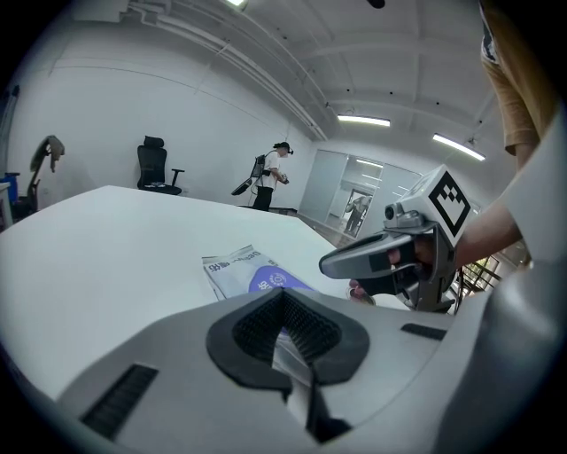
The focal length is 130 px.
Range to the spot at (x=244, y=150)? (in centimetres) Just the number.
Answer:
253
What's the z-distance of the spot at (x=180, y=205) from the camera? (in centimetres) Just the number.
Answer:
38
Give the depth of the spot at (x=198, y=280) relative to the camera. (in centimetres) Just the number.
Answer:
16
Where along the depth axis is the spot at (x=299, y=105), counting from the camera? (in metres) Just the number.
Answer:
2.34
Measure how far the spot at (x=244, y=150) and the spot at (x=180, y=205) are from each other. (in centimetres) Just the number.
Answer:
265
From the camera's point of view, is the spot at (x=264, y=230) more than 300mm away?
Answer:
yep
